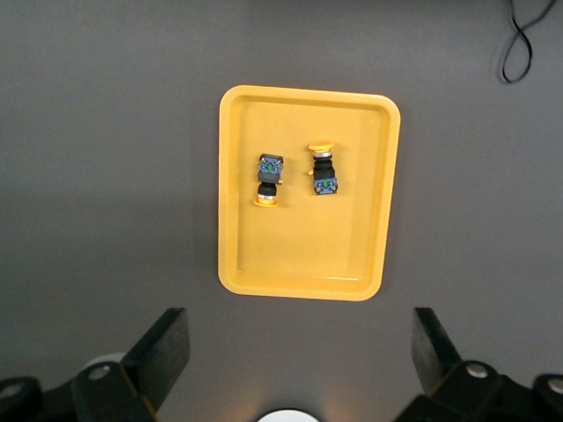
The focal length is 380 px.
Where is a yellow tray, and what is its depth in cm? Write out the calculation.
Location: (316, 246)
Opposite edges: (298, 297), (311, 90)
Span in pixels = sqrt((311 - 298)**2 + (297 - 90)**2) = 207 px
Real span ~ 33.3 cm
Distance = focal length * real span / span in pixels = 380 * 33.3 / 207 = 61.1 cm
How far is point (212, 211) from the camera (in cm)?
62.5
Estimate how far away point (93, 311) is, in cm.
66.6
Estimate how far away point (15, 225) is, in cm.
63.0
